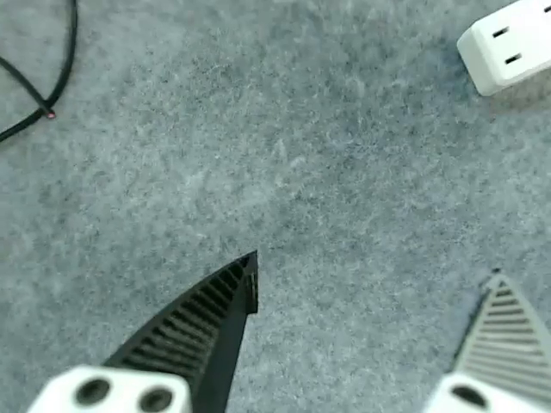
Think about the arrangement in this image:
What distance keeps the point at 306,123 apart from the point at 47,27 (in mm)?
154

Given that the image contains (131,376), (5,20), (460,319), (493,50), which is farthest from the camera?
(5,20)

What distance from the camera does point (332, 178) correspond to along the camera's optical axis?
0.632ft

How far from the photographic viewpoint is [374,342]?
0.196 meters

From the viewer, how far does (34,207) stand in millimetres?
224

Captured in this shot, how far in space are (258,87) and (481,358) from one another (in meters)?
0.155

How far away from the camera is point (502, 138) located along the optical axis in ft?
0.583

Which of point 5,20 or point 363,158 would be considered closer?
point 363,158

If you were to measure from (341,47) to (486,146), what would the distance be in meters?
0.082

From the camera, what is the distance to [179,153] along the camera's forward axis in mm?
205

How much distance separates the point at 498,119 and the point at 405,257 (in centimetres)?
7.6

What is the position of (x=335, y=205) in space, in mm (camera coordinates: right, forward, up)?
(30, 194, 1)

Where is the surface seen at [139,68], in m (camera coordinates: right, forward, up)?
(-0.072, 0.206, 0.073)

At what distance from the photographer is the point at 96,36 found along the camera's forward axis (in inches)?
8.24

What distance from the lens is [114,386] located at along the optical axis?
74mm

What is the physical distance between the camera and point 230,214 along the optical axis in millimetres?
203

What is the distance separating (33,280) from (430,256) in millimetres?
221

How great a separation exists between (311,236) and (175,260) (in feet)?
0.246

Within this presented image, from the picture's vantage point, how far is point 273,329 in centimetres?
20.5

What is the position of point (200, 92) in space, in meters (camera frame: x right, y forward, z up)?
(-0.038, 0.201, 0.059)

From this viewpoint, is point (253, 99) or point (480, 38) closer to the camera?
point (480, 38)

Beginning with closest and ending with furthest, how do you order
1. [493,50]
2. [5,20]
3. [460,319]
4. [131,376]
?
[131,376] < [493,50] < [460,319] < [5,20]

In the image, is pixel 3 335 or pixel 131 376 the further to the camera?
pixel 3 335
